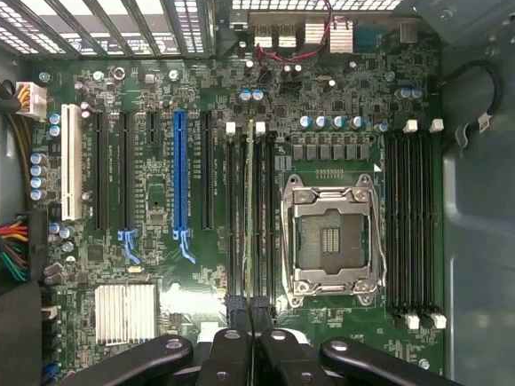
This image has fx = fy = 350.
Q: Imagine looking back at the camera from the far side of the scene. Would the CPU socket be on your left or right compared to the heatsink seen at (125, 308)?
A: left
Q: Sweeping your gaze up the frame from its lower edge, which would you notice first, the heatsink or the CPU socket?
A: the heatsink
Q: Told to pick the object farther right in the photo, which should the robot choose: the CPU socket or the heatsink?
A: the CPU socket
